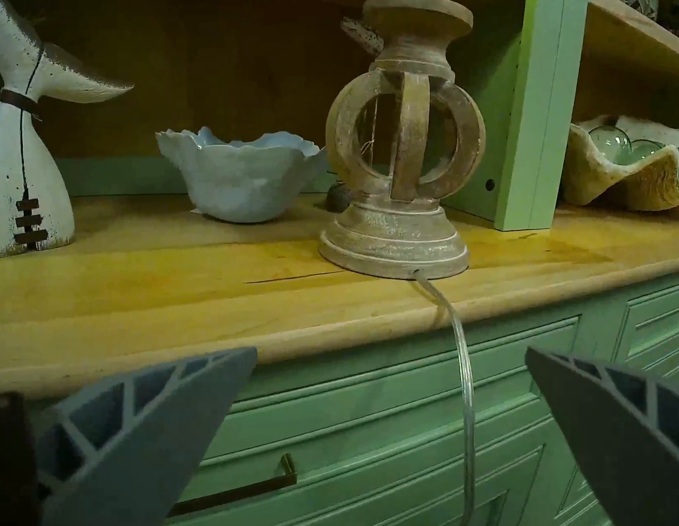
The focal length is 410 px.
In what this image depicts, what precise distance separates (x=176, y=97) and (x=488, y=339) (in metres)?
0.515

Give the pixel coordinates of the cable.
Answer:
[463, 377]

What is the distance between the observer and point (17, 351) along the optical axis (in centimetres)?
19.6

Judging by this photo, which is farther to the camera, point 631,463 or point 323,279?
point 323,279

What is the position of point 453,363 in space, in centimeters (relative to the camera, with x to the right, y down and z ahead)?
(9.7, 8.8, 34.1)

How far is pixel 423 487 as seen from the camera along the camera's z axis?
14.99 inches

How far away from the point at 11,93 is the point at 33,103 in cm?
2.1

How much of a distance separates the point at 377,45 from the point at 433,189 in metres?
0.254

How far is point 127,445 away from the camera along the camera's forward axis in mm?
70

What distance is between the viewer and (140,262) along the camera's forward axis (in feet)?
1.066

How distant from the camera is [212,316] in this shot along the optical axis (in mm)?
249

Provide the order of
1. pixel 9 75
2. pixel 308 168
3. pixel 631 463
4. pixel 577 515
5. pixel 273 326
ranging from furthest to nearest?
pixel 577 515 → pixel 308 168 → pixel 9 75 → pixel 273 326 → pixel 631 463

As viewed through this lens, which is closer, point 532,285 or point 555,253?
point 532,285

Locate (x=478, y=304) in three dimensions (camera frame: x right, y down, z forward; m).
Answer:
(0.103, 0.032, 0.294)

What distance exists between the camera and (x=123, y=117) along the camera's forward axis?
53.9 cm

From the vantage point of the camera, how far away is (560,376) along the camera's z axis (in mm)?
86

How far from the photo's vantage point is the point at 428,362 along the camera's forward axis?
0.327 meters

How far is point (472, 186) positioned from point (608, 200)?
44.8cm
